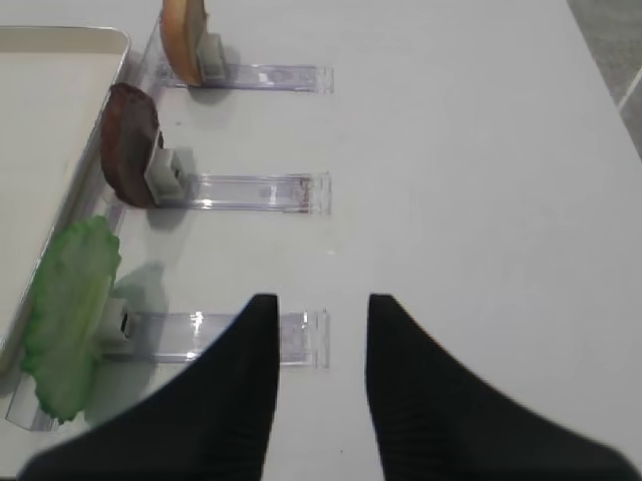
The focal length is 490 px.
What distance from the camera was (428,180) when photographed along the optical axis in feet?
1.361

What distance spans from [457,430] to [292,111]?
0.423m

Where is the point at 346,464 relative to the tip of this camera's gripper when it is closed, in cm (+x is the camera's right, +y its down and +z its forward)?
(1.4, 11.5, 16.5)

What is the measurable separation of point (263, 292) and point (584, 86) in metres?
0.375

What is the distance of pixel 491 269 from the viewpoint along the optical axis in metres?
0.366

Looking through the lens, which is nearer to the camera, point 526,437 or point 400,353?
point 526,437

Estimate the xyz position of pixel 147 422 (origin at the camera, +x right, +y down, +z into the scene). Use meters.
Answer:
(-0.023, 0.026, 0.066)

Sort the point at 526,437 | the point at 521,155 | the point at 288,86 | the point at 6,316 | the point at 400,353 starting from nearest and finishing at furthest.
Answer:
the point at 526,437, the point at 400,353, the point at 6,316, the point at 521,155, the point at 288,86

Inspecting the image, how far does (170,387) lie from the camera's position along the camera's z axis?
0.078 meters

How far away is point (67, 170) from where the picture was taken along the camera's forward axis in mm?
415

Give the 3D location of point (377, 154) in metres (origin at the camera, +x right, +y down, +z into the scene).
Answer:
(0.047, -0.062, 0.432)

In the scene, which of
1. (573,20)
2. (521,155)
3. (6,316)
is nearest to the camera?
(6,316)

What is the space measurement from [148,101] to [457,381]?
0.354 metres

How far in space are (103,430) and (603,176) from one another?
0.446 m

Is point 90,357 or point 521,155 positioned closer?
point 90,357

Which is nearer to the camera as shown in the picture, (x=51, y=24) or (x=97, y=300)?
(x=97, y=300)

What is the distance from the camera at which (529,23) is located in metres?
0.548

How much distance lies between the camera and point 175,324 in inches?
13.19

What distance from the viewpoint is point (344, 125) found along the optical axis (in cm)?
45.3

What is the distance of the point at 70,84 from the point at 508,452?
1.720 feet

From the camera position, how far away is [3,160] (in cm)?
41.9

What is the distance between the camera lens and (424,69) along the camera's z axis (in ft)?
1.645

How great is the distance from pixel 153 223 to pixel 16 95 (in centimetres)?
21.7

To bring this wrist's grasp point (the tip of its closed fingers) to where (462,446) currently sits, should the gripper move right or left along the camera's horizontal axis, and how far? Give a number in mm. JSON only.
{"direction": "right", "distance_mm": 17}

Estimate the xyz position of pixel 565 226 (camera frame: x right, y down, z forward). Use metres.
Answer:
(0.190, 0.001, 0.388)

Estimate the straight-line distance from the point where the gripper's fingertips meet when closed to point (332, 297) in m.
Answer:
0.229

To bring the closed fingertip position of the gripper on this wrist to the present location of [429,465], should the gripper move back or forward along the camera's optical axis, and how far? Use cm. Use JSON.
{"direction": "back", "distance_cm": 6.0}
